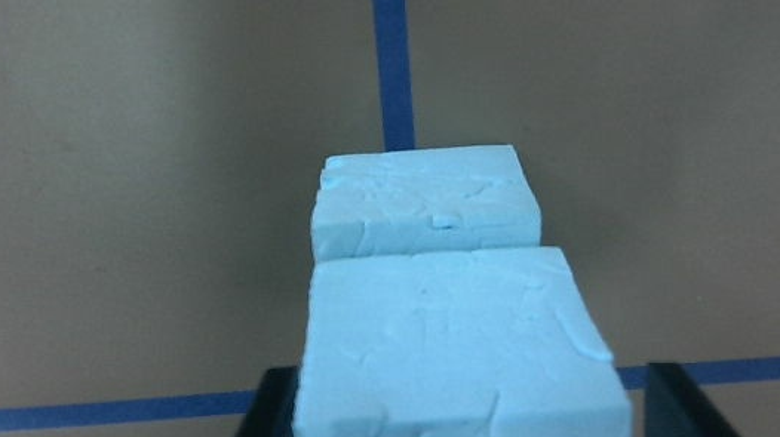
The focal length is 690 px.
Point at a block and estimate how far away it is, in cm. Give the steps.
Pixel: (460, 378)
Edges: (301, 372), (614, 372)
Size in pixels = 614 - 301 = 313 px
Real size: about 5.9 cm
Distance = focal length * real size / size in pixels = 690 * 5.9 / 313 = 13.0 cm
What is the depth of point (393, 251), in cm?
17.4
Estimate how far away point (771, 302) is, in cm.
24.3
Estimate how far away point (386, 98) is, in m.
0.219
